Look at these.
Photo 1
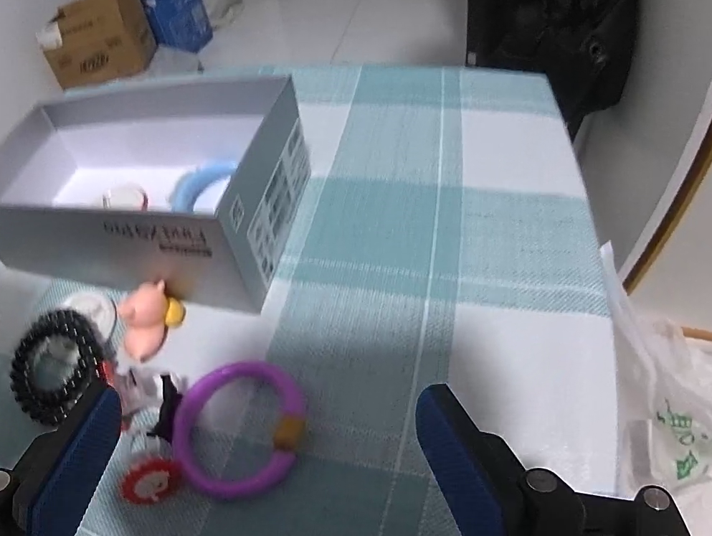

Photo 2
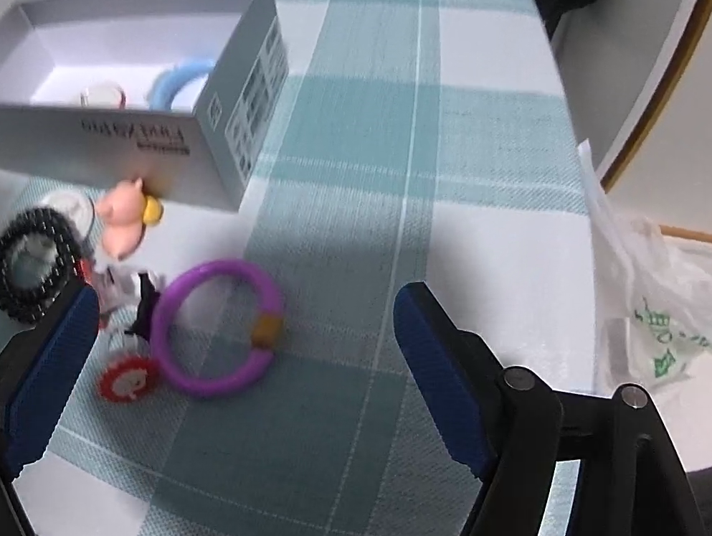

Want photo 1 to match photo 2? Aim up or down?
down

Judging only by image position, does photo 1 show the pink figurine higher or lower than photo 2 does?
lower

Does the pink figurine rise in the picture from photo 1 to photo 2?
yes

